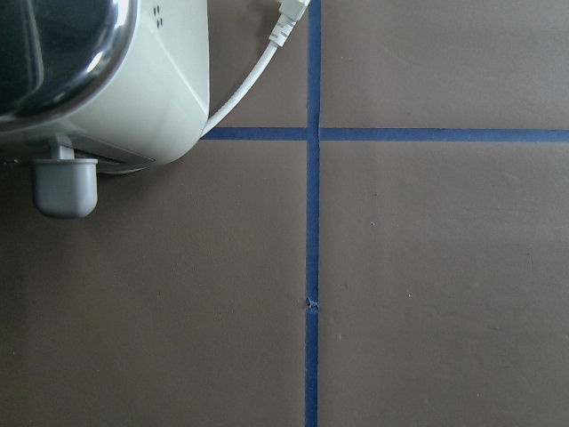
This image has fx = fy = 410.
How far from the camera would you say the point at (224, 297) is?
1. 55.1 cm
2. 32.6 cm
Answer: 2.
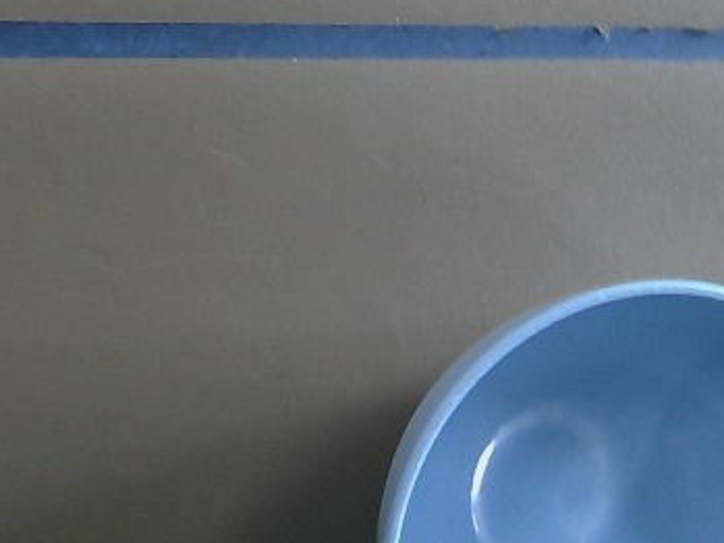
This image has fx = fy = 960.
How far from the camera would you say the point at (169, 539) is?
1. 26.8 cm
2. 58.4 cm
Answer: 1.
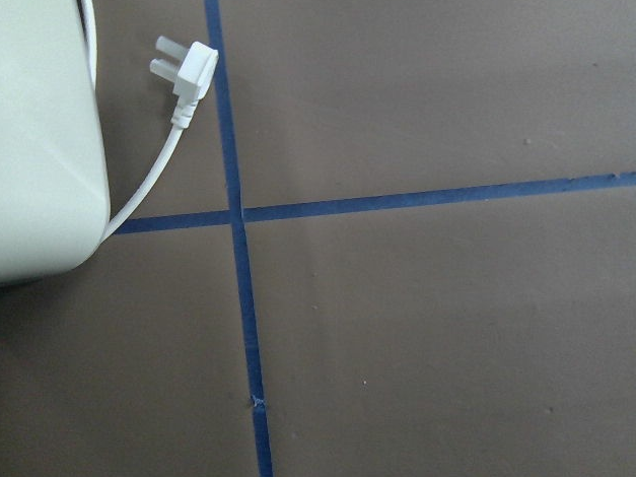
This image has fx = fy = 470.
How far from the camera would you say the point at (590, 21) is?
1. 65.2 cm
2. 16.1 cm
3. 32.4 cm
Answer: 3.
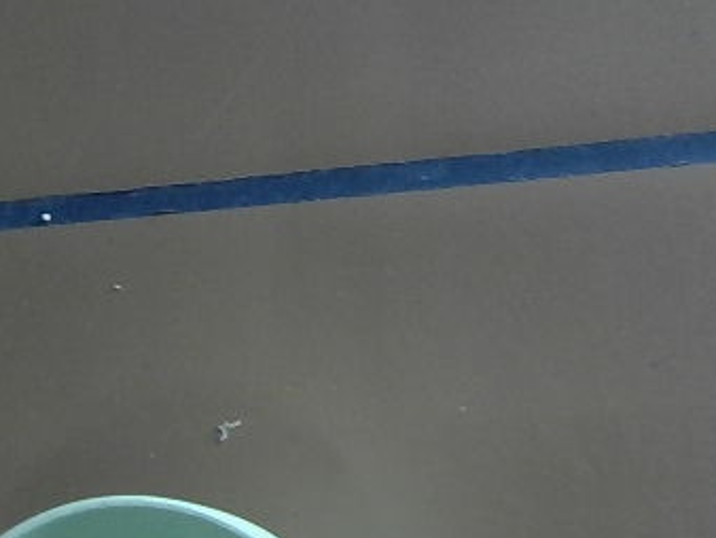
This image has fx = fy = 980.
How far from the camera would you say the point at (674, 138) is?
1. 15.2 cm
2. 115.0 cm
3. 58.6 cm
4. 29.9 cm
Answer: 4.
